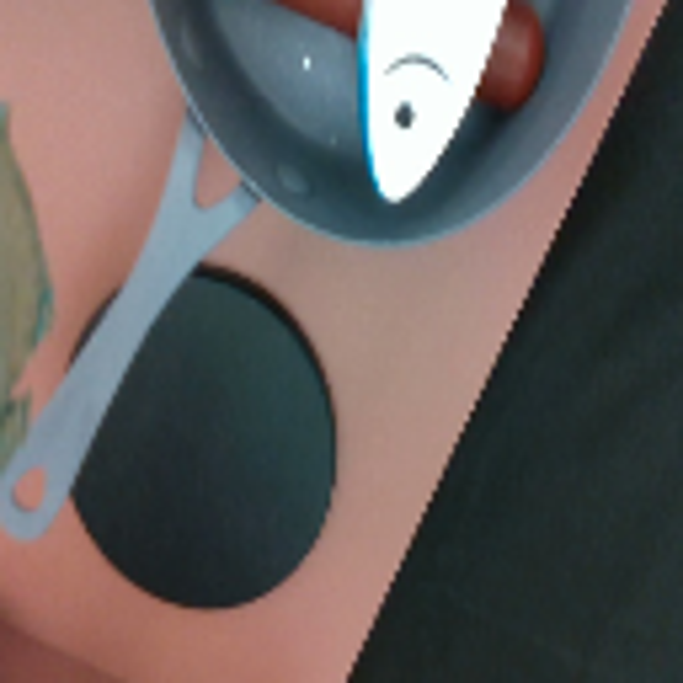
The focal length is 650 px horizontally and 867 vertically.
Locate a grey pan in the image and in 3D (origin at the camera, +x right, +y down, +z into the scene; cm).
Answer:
(322, 146), at (-0.6, -5.3, 22.6)

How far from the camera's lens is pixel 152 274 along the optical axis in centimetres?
24.5

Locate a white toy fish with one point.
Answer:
(429,93)

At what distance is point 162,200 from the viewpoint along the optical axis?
23.6 centimetres

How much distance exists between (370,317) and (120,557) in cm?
14.0

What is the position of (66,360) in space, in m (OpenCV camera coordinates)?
(-0.112, 0.004, 0.268)

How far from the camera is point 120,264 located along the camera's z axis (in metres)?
0.25

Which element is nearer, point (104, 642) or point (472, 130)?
point (472, 130)

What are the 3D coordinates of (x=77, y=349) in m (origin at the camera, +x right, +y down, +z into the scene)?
(-0.104, 0.000, 0.259)

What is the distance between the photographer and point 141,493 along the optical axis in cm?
28.0

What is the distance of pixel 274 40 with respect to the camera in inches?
8.67

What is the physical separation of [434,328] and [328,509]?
76mm

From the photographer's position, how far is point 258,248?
0.25m

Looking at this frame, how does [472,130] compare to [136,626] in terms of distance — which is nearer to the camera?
[472,130]

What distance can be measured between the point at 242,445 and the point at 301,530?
0.04m

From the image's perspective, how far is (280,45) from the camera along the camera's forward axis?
22.1 cm

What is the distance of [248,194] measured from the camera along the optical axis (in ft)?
0.76

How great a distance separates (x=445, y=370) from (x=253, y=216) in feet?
0.29
